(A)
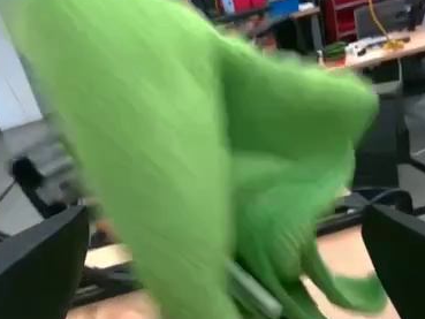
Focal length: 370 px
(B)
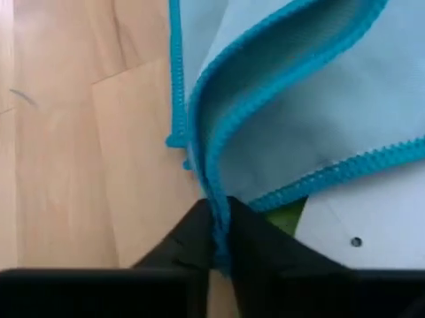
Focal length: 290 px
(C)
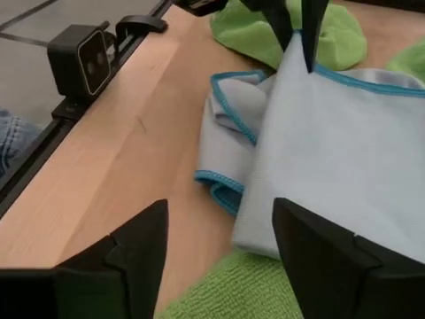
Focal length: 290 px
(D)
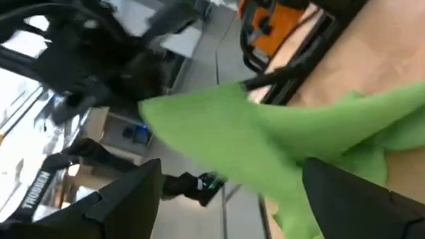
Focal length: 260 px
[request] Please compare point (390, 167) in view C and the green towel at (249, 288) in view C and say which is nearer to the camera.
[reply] The green towel at (249, 288) in view C sits closer.
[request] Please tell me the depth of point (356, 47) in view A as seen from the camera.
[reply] Point (356, 47) in view A sits about 99.8 in away.
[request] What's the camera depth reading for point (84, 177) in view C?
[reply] About 7.4 in from the camera.
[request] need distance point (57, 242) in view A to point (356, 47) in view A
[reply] The distance is about 108.4 in.
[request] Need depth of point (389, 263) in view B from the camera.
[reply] Point (389, 263) in view B sits about 3.6 in away.
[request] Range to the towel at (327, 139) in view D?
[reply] The depth is 11.4 in.
